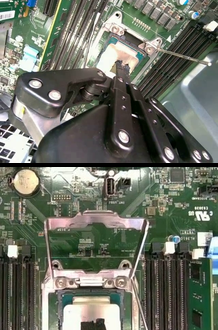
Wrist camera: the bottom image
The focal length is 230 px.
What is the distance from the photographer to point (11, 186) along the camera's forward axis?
171 mm

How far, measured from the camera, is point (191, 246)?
19.8 centimetres

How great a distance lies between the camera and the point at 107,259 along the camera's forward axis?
188 mm

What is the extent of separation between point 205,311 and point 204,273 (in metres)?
0.03

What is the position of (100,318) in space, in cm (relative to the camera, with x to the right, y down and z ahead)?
(-0.7, 5.2, 17.7)

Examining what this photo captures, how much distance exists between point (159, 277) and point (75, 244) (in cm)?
7.1

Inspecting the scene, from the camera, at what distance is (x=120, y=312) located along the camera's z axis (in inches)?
7.29

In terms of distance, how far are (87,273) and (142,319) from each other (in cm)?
5.6

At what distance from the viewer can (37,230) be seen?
0.587 feet

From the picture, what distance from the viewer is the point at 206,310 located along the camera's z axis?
0.561 feet

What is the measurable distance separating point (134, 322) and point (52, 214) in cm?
10.7

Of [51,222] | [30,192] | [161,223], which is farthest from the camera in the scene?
[161,223]

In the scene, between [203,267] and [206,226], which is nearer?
[203,267]

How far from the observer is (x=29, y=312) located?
17.6 cm

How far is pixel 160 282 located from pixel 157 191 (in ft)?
0.24

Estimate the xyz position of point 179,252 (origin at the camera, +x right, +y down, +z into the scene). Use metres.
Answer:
(0.052, 0.003, 0.185)

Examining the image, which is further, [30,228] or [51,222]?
[30,228]

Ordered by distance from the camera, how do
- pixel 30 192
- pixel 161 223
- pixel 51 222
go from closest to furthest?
pixel 51 222, pixel 30 192, pixel 161 223

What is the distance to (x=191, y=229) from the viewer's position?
199 millimetres

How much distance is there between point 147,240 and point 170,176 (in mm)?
57

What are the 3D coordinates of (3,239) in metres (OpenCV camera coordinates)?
(-0.083, -0.007, 0.174)

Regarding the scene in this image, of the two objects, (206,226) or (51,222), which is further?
(206,226)

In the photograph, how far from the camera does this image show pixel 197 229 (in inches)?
7.86
